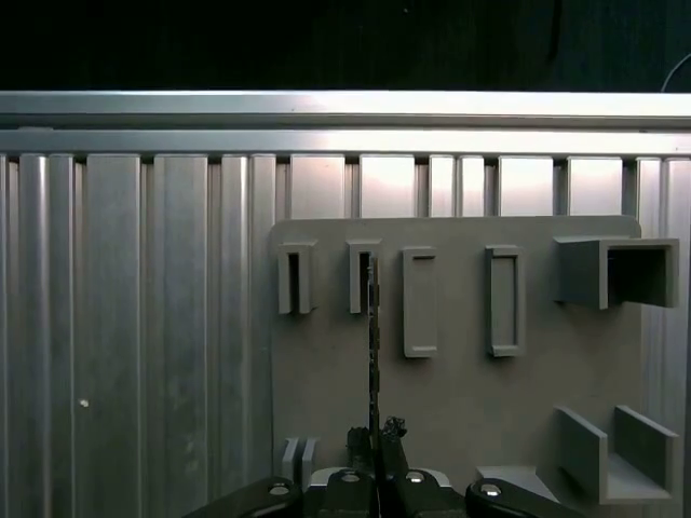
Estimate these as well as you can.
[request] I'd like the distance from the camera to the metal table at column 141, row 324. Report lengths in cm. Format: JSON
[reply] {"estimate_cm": 24.6}
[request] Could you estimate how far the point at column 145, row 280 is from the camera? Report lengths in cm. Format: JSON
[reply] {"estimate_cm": 24.6}
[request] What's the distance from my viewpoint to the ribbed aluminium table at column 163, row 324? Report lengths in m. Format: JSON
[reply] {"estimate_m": 0.246}
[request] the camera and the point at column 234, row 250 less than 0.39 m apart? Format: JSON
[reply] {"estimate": true}
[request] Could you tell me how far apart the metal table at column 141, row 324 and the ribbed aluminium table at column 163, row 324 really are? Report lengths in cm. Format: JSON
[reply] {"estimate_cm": 1.3}
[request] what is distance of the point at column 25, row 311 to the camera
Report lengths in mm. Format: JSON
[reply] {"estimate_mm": 246}
